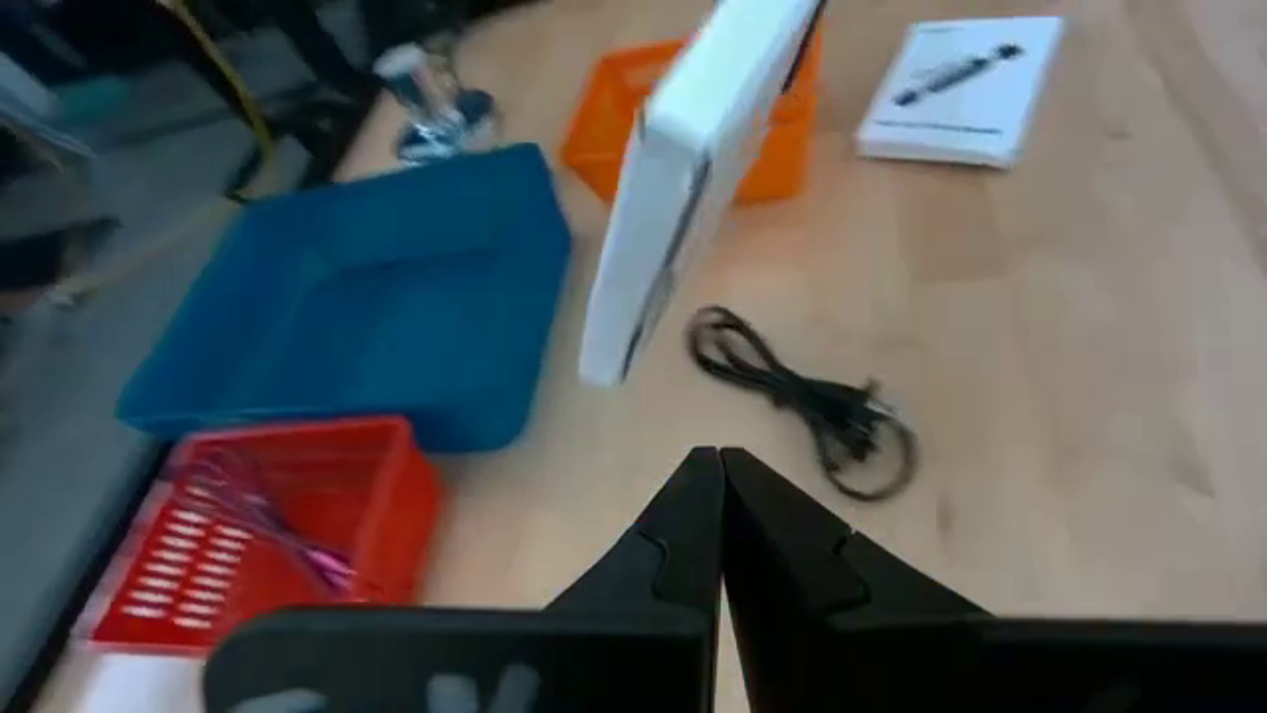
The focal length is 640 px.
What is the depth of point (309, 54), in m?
2.455
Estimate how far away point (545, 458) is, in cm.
33.9
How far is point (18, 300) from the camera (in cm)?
268.0
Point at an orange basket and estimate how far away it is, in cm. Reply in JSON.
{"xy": [626, 72], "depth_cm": 44.6}
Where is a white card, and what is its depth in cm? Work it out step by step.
Position in the image: (957, 98)
Opposite edges: (884, 81), (1040, 93)
Apparent size = sqrt((1040 - 884)^2 + (93 - 81)^2) = 156 px
Actual size ≈ 8.6 cm
Distance from the camera = focal length * actual size / apparent size = 640 * 8.6 / 156 = 35.3 cm
